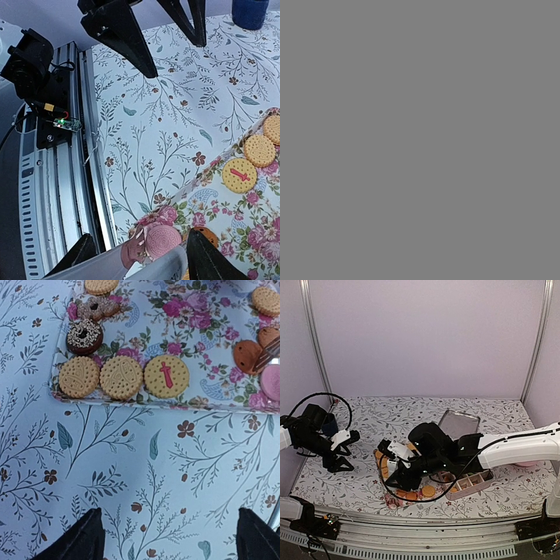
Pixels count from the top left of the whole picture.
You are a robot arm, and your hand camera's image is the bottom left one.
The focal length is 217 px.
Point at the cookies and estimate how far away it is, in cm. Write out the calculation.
Pixel: (121, 377)
Edges: (100, 377), (143, 377)
Size in the image = 143 - 100 = 43 px
Actual size ≈ 4.6 cm
Distance = focal length × actual size / size in the image = 217 × 4.6 / 43 = 23.2 cm
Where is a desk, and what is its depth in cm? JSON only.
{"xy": [126, 471], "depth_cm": 21.9}
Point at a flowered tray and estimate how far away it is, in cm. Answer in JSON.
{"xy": [216, 324], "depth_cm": 24.6}
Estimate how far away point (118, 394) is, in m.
0.219
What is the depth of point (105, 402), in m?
0.216
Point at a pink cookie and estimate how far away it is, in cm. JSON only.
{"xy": [276, 382], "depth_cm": 23.5}
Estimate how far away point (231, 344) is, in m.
0.242
